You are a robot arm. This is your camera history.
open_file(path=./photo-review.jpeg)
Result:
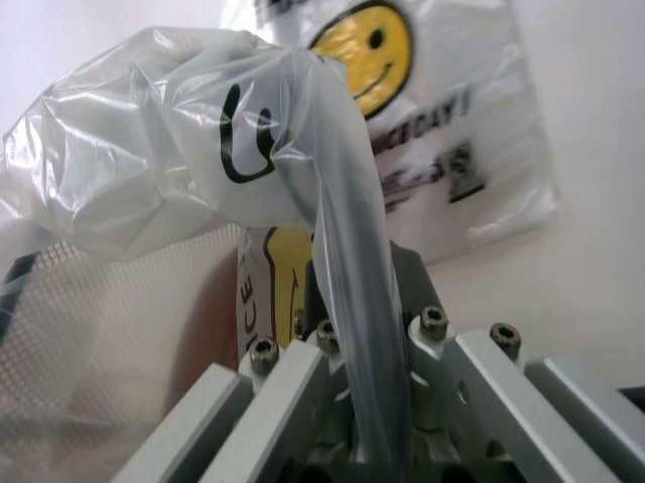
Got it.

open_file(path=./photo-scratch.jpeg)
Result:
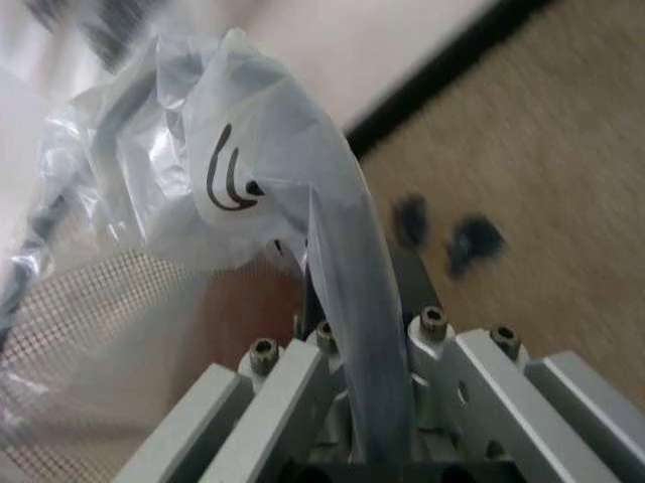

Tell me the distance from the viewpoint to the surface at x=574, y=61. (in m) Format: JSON {"result_m": 0.334}
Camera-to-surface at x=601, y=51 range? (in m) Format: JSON {"result_m": 0.321}
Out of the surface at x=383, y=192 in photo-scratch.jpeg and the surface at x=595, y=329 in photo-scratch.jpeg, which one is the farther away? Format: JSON {"result": "surface at x=383, y=192 in photo-scratch.jpeg"}
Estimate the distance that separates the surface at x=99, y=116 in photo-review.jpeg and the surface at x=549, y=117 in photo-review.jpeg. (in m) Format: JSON {"result_m": 0.365}
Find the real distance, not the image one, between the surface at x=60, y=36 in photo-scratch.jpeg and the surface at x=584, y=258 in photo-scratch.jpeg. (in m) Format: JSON {"result_m": 0.487}
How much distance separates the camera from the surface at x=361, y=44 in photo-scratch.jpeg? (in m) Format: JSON {"result_m": 0.365}
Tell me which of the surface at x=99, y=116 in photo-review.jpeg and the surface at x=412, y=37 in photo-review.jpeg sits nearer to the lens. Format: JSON {"result": "surface at x=99, y=116 in photo-review.jpeg"}
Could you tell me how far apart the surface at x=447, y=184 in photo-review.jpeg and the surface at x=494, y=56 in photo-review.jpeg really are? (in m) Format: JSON {"result_m": 0.099}
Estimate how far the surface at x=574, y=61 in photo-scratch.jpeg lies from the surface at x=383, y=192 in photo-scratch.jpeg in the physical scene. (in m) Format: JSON {"result_m": 0.225}
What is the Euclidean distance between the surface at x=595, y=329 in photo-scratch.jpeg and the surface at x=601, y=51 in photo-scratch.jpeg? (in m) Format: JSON {"result_m": 0.212}
